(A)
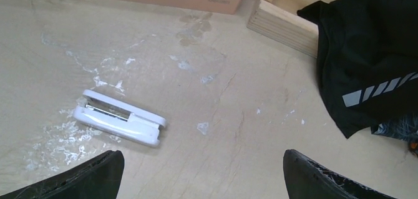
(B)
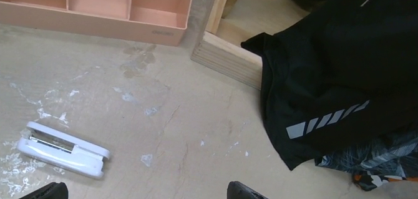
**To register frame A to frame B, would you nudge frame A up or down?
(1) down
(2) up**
1

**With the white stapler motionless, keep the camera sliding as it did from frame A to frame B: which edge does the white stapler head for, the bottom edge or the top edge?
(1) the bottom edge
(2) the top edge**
1

